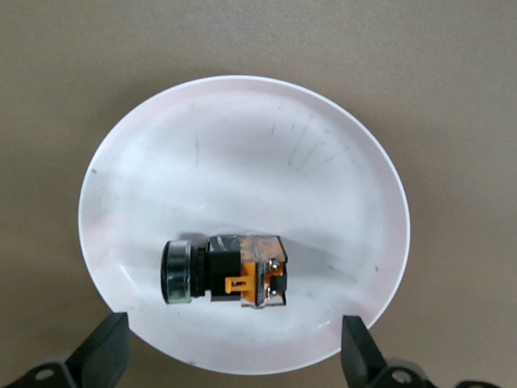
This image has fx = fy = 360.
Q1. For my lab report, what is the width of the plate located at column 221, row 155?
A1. Around 18.3 cm, I'd say.

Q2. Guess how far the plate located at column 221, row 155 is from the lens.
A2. That's 20.5 cm.

